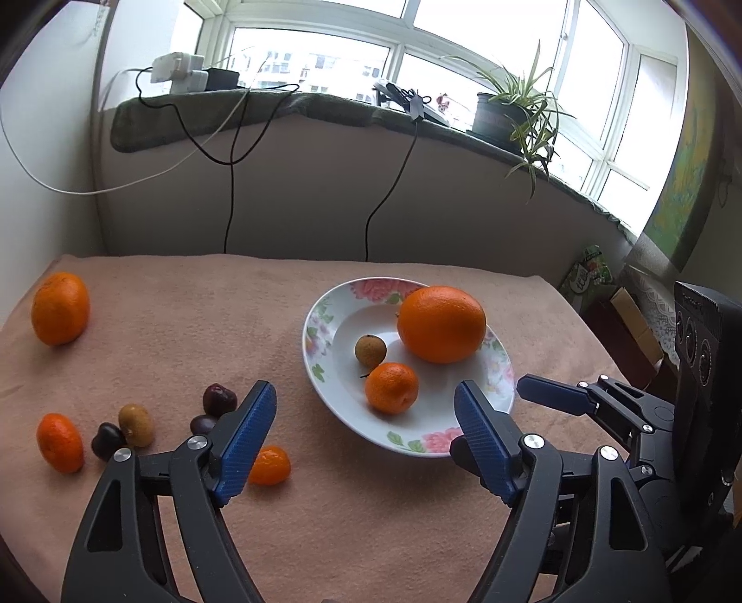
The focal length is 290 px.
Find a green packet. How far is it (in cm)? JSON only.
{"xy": [589, 278], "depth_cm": 65.2}
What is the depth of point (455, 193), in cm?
47.1
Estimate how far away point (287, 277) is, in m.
0.299
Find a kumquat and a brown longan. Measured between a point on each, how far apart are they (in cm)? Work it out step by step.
Kumquat: pixel (270, 465), depth ≈ 13.7 cm
Brown longan: pixel (369, 350), depth ≈ 21.6 cm
Difference in the image plane ≈ 8.0 cm
Depth difference = 21.6 − 13.7 = 7.9 cm
Straight-line distance = √(difference in the image plane² + depth difference²) = √(8.0² + 7.9²) = 11.2 cm
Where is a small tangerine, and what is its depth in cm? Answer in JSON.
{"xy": [391, 387], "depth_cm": 18.1}
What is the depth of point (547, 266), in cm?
67.7
